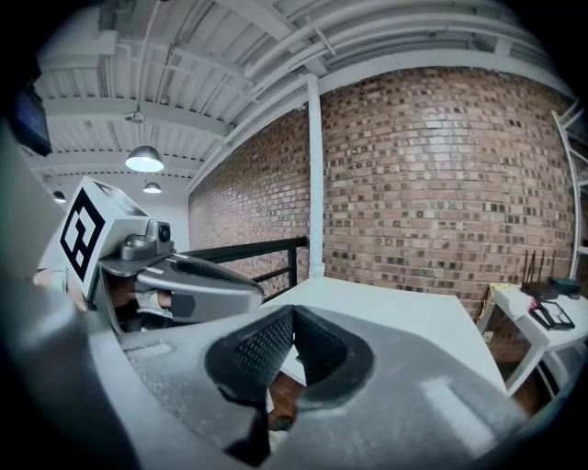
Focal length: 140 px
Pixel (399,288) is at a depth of 0.778 m.
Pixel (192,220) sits 3.063 m from the camera.
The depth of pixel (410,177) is 0.695 m.
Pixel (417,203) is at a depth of 0.688 m.
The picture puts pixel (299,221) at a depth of 1.214 m.
